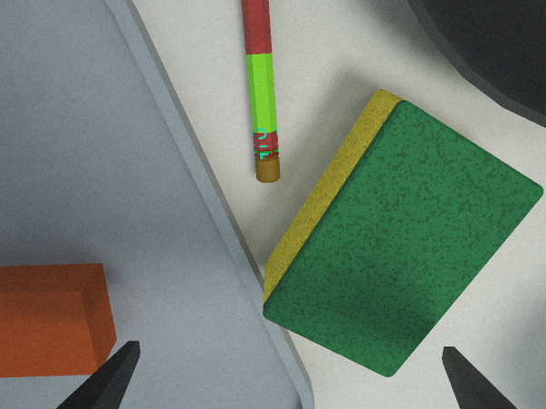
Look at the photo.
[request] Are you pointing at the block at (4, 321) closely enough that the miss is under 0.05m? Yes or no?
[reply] no
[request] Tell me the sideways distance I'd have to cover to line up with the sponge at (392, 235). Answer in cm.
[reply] 3.4cm right.
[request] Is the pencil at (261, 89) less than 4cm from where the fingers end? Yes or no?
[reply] no
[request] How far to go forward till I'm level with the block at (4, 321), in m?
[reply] 0.013m ahead.
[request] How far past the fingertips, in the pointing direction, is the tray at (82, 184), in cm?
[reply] Close to 3.6cm.
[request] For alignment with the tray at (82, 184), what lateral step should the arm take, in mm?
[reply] About 83mm left, I think.
